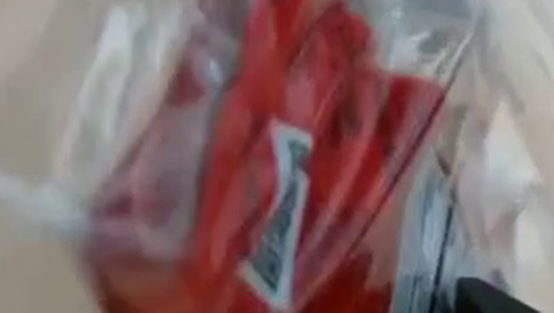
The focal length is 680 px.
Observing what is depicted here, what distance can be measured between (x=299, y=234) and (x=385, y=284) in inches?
0.79

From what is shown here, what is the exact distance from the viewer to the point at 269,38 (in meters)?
0.079

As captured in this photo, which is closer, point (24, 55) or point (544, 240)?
point (24, 55)

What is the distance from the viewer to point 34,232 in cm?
20.7

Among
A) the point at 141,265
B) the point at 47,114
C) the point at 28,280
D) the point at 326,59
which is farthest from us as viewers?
the point at 47,114

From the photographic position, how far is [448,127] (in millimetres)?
107

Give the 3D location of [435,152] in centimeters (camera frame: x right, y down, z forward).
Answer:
(2.4, -0.1, 10.4)

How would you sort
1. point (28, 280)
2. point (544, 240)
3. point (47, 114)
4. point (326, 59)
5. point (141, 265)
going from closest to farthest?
1. point (141, 265)
2. point (326, 59)
3. point (28, 280)
4. point (47, 114)
5. point (544, 240)

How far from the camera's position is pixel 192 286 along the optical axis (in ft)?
0.214

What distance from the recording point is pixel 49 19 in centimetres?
27.3

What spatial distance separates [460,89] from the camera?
110mm

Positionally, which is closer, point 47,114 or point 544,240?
point 47,114

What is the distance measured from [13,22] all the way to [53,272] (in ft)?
0.364

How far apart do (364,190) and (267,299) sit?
0.022 m

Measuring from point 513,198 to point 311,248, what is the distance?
247 mm

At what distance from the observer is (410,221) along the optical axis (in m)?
0.097

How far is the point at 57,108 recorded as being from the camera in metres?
0.238

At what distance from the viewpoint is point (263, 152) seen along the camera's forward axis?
7.5 cm

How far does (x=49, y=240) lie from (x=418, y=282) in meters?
0.141

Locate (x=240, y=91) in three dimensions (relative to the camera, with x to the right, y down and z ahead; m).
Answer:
(-0.004, -0.007, 0.074)

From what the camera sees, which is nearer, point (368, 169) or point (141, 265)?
point (141, 265)

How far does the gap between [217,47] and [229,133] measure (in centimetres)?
1.0

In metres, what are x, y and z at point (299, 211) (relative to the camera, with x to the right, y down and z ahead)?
(0.003, 0.006, 0.079)
